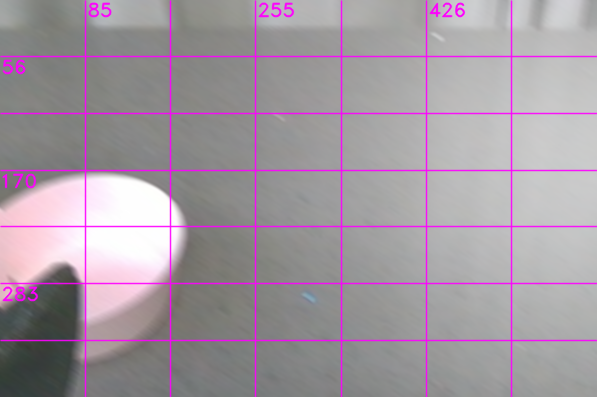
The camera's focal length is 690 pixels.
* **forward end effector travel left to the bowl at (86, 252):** 0.259 m.
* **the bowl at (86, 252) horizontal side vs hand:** Left.
